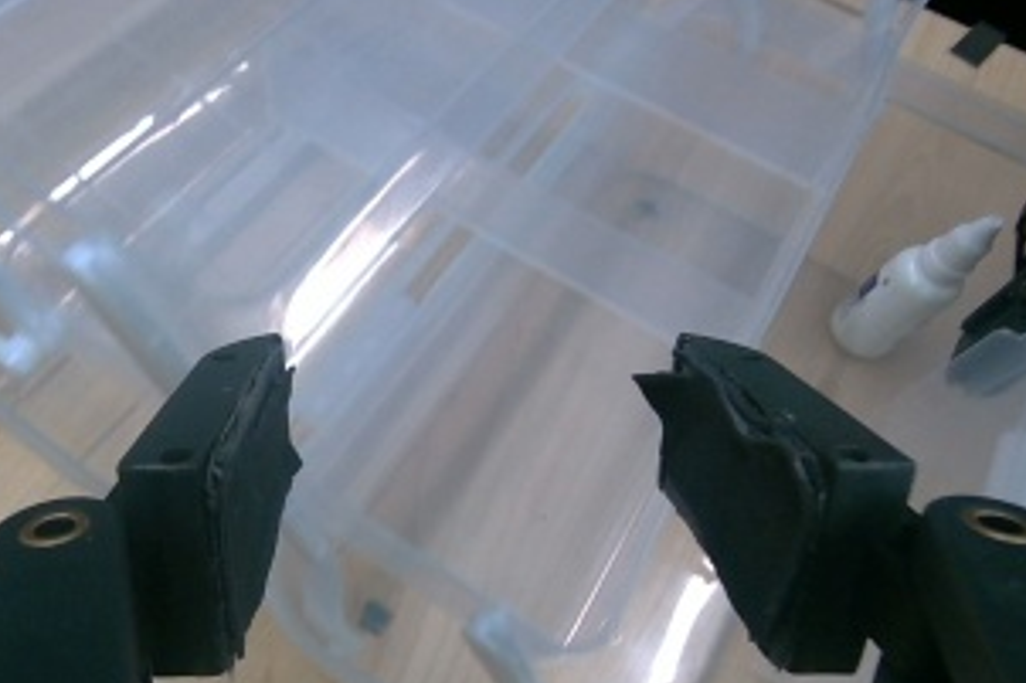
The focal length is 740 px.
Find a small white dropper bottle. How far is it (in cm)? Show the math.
Location: (915, 287)
Edge pixels: (847, 348), (989, 216)
Span in the image = √((989 - 847)² + (348 - 216)²) = 194 px
True span ≈ 8.2 cm
Depth = focal length · true span / span in the image = 740 · 8.2 / 194 = 31.3 cm
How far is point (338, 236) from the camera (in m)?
0.358
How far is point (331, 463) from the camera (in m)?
0.307
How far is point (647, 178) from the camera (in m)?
0.398
